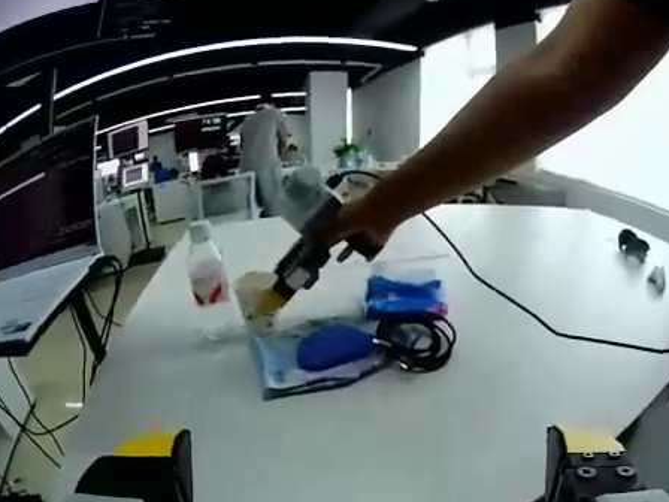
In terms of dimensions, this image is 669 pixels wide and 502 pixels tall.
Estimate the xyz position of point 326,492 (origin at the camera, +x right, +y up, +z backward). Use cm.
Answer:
(-1.1, -20.2, -21.1)

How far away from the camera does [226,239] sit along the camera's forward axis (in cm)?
97.6

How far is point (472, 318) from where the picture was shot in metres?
0.468

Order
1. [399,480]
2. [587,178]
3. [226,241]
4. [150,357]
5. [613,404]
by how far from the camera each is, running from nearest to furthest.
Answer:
[399,480] → [613,404] → [150,357] → [226,241] → [587,178]

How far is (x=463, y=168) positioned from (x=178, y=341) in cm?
46.3

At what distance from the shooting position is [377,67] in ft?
17.330

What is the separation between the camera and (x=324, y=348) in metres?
0.398

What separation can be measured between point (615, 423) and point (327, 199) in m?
0.450

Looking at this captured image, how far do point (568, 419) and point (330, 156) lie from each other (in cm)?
584.2

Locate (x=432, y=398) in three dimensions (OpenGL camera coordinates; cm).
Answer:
(10.9, -16.3, -31.4)

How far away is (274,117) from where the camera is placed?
8.369 ft

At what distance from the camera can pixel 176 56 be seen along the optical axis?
367.7cm

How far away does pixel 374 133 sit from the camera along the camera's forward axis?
596.1 cm

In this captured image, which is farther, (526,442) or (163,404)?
(163,404)

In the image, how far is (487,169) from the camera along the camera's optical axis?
283mm

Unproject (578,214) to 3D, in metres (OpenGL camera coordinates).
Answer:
(1.356, 0.266, -1.390)

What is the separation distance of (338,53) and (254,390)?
5.613 m

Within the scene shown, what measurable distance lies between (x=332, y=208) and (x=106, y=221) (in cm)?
354.8

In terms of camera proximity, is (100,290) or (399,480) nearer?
(399,480)

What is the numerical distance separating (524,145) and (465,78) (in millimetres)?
3984

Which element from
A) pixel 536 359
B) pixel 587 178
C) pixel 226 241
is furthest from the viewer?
pixel 587 178

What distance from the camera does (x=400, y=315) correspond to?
445 millimetres

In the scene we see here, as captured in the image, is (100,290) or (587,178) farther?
(100,290)
